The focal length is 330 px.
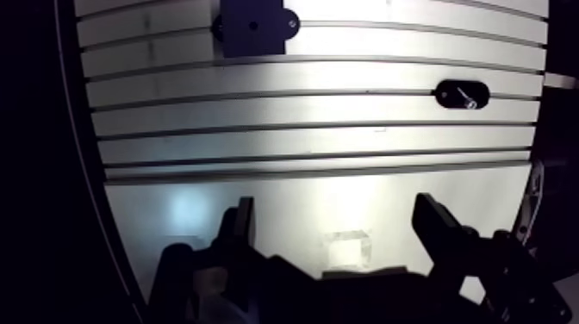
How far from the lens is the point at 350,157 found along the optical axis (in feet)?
1.681

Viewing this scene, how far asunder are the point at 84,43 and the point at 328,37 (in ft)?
1.217

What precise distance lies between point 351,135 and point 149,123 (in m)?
0.310

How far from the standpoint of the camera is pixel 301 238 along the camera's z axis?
563 mm

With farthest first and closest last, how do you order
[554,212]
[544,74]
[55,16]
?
1. [554,212]
2. [544,74]
3. [55,16]

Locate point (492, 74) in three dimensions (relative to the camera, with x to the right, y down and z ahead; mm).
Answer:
(358, -151, 450)

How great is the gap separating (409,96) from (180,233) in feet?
1.452

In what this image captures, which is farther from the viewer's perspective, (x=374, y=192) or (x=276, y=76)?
(x=374, y=192)

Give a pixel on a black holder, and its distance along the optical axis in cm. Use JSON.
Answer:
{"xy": [447, 91], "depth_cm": 45.1}

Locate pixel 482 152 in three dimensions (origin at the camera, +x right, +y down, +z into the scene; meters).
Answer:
(0.369, -0.024, 0.511)

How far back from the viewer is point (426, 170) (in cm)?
51.3

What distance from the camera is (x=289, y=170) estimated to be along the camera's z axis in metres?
0.518

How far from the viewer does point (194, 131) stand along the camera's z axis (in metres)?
0.493

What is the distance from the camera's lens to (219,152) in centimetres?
50.4

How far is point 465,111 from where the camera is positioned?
0.478 m

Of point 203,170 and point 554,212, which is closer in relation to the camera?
point 203,170

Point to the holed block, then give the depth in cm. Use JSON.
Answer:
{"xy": [252, 27], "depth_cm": 36.6}

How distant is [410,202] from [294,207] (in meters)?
0.202

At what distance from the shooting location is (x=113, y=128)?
48.4 centimetres
